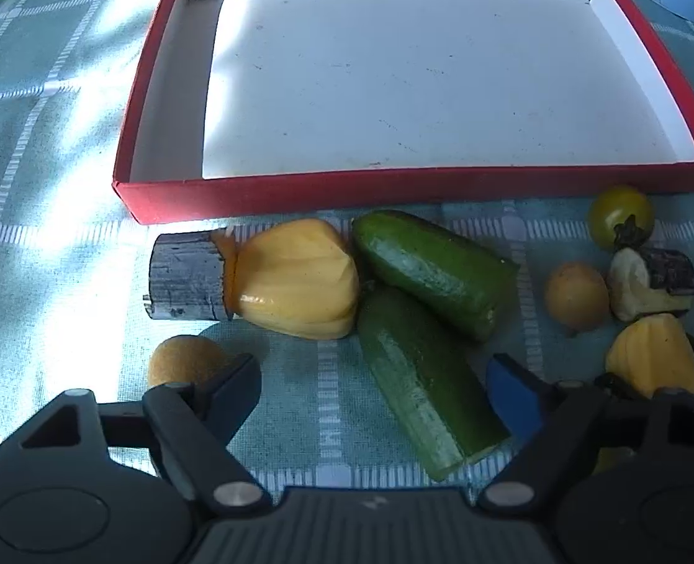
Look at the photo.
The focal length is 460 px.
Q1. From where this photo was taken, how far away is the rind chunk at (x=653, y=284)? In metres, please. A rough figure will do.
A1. 0.17

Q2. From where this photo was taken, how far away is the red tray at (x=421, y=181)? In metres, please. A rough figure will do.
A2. 0.18

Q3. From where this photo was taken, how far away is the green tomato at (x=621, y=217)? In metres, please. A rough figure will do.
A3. 0.18

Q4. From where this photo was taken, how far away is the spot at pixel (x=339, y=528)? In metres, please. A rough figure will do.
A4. 0.06

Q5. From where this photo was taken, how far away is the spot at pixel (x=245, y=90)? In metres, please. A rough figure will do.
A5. 0.23

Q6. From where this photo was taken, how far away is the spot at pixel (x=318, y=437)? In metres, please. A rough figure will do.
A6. 0.17

